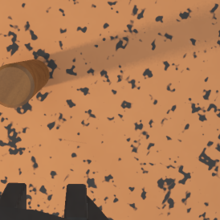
Depth reading at the cylinder at column 18, row 82? Tell me briefly.
Close to 16.2cm.
Find the depth of the spot at column 190, row 214. Tell me briefly.
26.4cm.
depth from camera for the spot at column 188, row 7
Tell me briefly.
24.4cm or so.
Find the distance between the spot at column 208, row 22 and the camera. Answer in a sentence.
Its depth is about 24.6cm.
camera to the spot at column 105, row 17 distance pls
Answer in a sentence.
The depth is 24.1cm.
